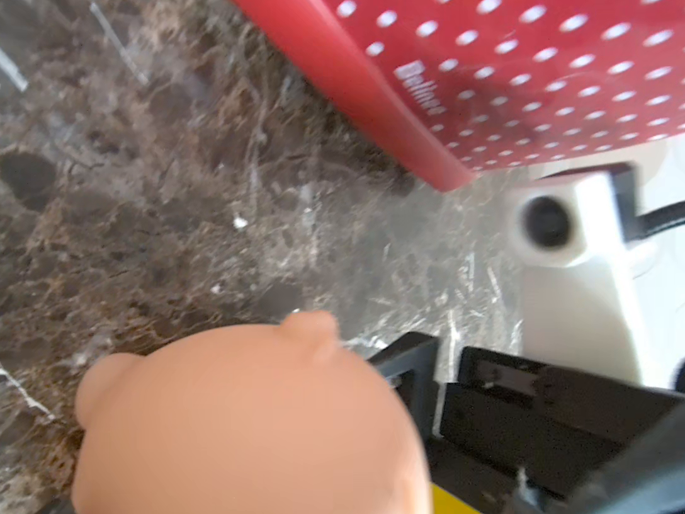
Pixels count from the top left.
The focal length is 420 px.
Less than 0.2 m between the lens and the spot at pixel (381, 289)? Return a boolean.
false
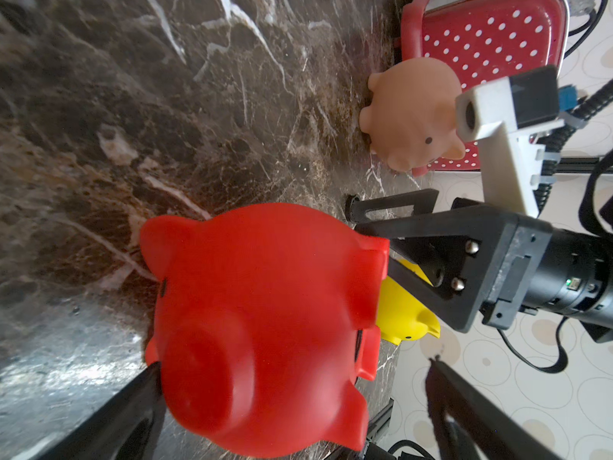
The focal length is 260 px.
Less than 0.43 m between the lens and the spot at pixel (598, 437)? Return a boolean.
false
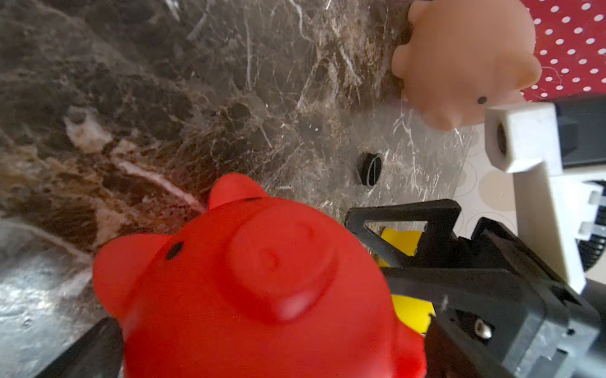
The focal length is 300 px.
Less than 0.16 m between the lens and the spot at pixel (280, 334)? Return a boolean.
true
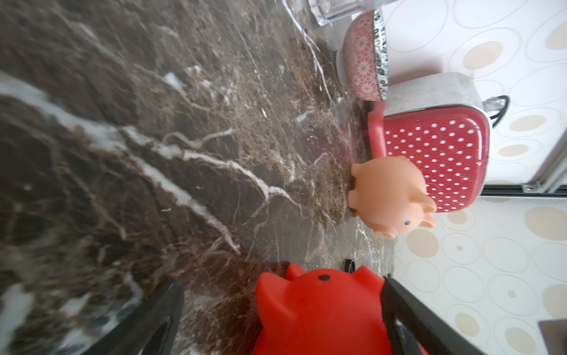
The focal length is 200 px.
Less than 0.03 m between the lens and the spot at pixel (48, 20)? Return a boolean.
false
